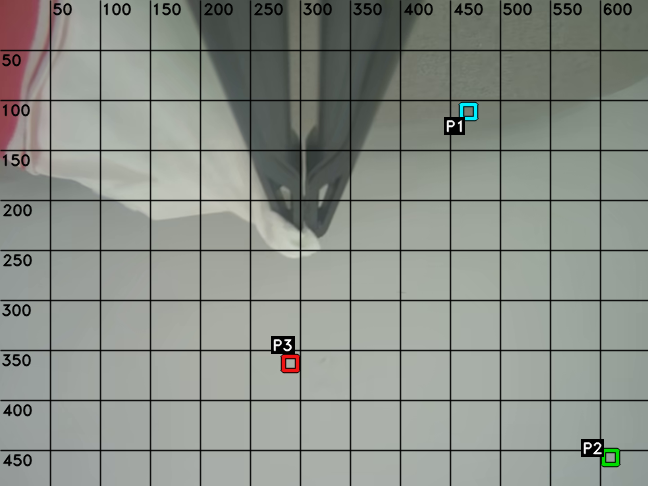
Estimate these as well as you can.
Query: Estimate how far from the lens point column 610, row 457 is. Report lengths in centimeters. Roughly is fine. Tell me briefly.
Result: Depth: 39 cm.
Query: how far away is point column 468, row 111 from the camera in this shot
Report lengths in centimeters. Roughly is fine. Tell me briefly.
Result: It's 39 cm away.
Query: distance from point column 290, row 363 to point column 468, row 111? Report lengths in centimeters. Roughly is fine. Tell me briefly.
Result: Around 38 cm.
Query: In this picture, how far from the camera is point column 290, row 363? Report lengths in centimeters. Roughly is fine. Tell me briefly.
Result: I'd estimate 44 cm.
